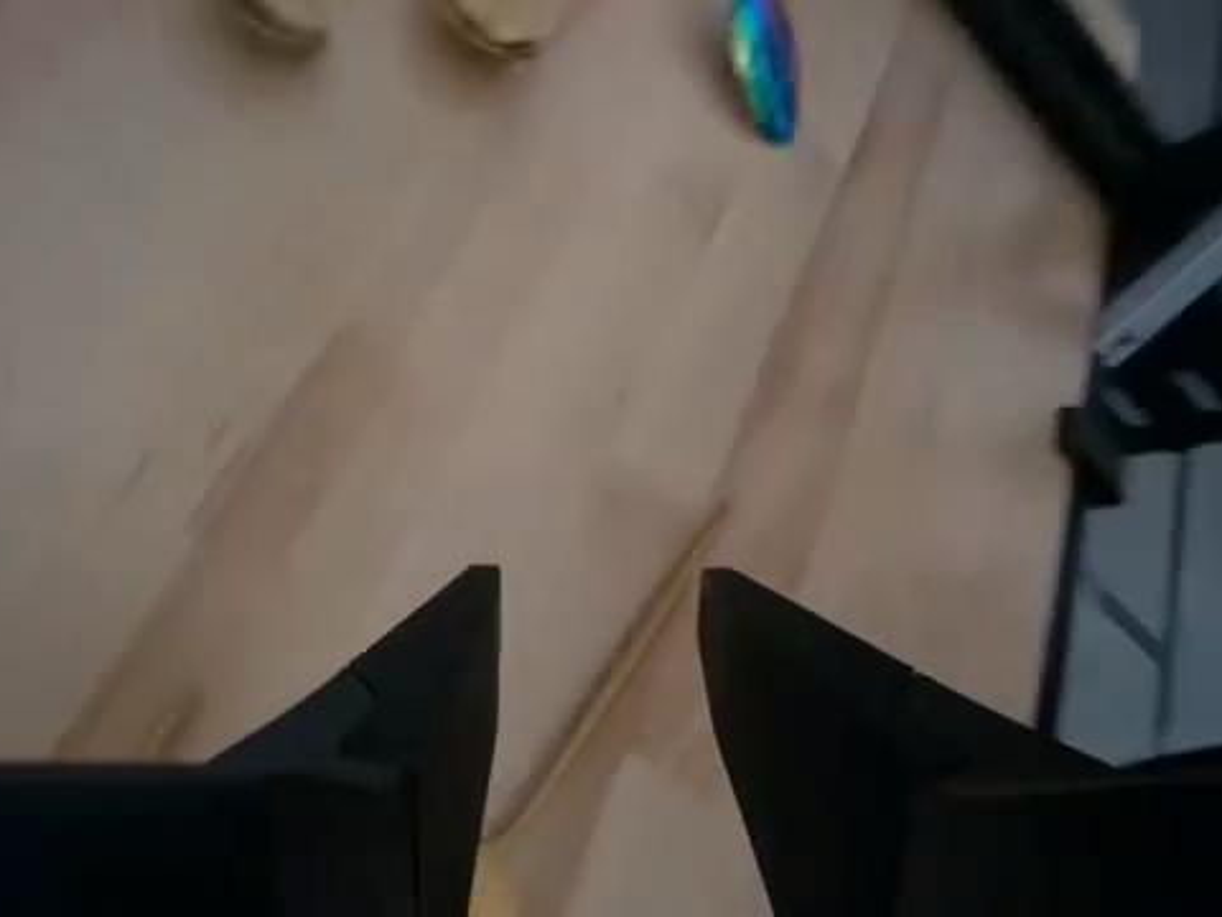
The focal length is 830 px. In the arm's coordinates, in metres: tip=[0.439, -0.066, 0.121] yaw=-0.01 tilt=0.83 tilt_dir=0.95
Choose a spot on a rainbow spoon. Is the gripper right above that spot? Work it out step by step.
Rainbow spoon: pixel (765, 62)
Where the gripper would land: (318, 664)
Error right in the image ≈ 0.154 m
Error up in the image ≈ 0.240 m
Image right, in the arm's axes = (cos(yaw), sin(yaw)) = (cos(-0.01), sin(-0.01)) = (1.000, -0.010)
Image up, in the arm's axes = (-sin(yaw), cos(yaw)) = (0.010, 1.000)
Move = error right · image right + error up · image up = 0.154 · (1.000, -0.010) + 0.240 · (0.010, 1.000) = (0.156, 0.238) m
New position = tip + move = (0.439, -0.066) + (0.156, 0.238) = (0.595, 0.172) m
Distance to move = √(0.156² + 0.238²) = 0.285 m
Lined up (within 0.02 m)? 0.285 ≥ 0.02, so no
